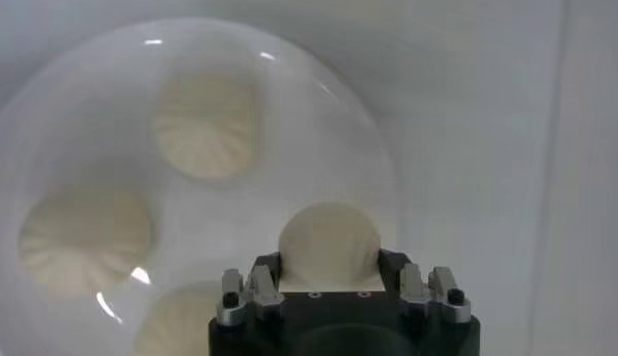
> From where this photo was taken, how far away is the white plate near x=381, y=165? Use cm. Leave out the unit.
29.4
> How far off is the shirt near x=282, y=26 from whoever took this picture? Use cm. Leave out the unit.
Can't see any shirt
